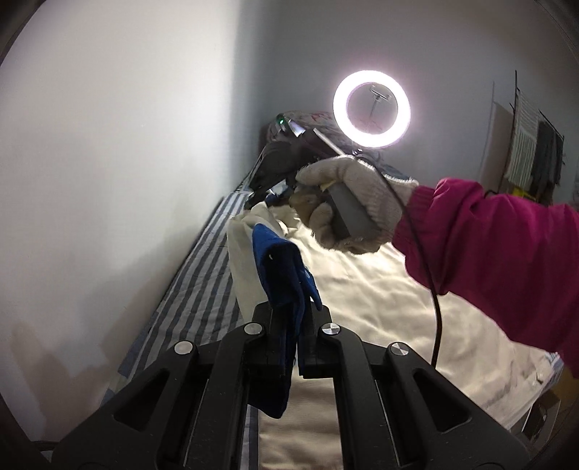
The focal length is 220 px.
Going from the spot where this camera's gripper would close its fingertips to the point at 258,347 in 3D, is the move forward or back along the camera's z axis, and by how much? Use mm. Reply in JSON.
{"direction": "back", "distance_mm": 57}

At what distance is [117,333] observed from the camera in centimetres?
20.8

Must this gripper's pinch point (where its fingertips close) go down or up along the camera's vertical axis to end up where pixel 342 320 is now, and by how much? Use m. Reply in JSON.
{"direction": "down", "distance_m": 0.112}

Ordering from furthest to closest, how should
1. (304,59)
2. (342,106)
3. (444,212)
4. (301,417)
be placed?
(304,59) > (342,106) > (301,417) > (444,212)

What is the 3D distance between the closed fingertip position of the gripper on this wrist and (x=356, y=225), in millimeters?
106

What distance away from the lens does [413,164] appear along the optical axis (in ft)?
5.816

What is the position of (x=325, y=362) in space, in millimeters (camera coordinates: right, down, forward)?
(12, 46, 66)

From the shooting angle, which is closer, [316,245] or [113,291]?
[113,291]

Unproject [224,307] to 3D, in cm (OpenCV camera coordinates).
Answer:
(-10.6, 12.7, 32.9)

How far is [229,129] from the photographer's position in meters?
0.644

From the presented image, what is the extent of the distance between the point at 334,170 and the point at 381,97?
1.893 ft

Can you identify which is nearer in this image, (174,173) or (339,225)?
(339,225)

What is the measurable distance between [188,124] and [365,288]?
1.557ft

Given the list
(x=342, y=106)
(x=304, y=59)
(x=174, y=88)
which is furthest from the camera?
(x=304, y=59)

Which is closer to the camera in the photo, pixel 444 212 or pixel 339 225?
pixel 444 212

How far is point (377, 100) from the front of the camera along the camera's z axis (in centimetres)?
59.6

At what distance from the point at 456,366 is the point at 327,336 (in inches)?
13.40

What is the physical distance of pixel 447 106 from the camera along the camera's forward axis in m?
1.454

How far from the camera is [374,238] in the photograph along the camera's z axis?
20.6 cm

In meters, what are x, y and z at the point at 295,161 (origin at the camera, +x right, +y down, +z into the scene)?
(0.006, -0.079, 0.253)

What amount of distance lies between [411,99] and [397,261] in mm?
1743

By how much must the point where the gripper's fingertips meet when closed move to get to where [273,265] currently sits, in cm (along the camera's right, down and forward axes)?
(-0.7, -1.9, -3.3)

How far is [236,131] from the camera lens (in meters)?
0.726

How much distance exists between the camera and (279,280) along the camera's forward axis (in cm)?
9.8

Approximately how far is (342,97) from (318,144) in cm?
52.0

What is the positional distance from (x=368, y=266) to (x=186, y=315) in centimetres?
36.9

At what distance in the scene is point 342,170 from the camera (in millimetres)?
226
